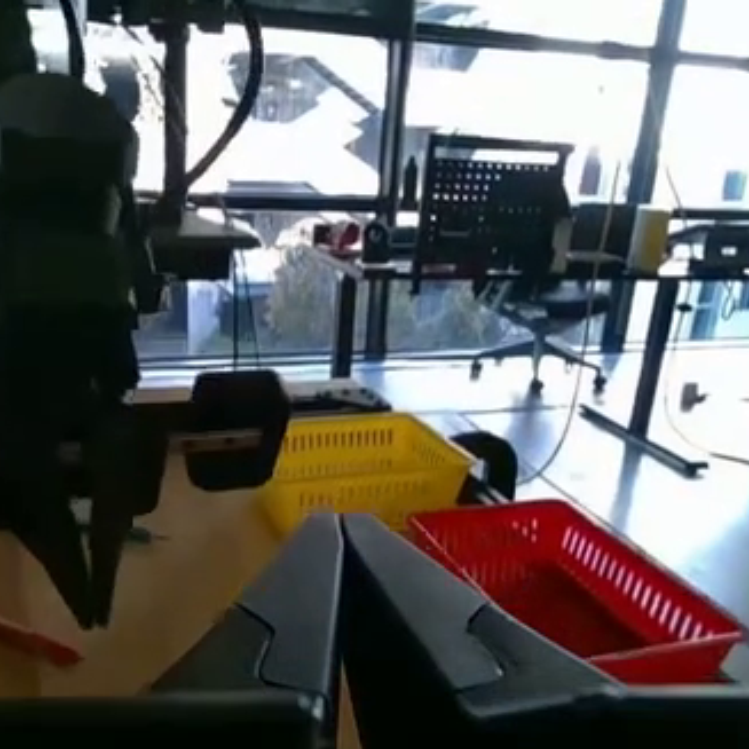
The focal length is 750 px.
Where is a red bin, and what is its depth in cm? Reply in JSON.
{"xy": [578, 585], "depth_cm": 46.0}
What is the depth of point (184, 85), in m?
1.41
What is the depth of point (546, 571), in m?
0.48
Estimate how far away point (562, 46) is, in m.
3.73
